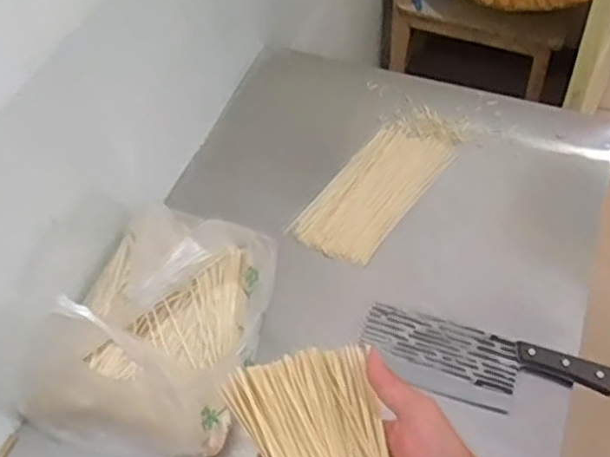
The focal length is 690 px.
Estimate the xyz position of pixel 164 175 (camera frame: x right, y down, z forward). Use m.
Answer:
(-0.191, -0.072, 0.973)

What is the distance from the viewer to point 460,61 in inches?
82.67

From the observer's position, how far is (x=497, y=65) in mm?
2014

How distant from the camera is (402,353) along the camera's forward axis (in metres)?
0.837

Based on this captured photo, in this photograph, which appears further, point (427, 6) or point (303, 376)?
point (427, 6)

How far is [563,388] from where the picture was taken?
789 mm

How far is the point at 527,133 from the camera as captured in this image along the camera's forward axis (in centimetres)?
107.2

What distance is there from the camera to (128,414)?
69.6cm

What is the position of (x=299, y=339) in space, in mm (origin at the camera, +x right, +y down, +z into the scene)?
(-6, 156, 976)

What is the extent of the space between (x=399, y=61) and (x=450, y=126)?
2.956ft

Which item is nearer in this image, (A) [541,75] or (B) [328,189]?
(B) [328,189]

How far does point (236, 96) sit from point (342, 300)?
39.6 cm

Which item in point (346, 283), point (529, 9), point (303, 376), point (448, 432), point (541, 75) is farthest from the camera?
point (541, 75)

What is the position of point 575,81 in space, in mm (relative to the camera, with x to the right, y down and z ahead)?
(535, -291, 1336)

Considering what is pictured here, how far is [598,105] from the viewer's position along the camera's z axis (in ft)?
6.856

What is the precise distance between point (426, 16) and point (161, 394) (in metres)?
1.386

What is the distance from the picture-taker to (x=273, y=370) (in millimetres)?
562

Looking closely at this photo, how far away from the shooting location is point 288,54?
1210 mm

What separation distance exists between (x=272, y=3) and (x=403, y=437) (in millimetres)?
864

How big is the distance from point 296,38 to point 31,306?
698 millimetres

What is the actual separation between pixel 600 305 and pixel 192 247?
4.461 ft

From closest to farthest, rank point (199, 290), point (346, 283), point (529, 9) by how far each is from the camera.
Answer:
point (199, 290) < point (346, 283) < point (529, 9)

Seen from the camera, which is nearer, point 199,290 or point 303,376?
point 303,376
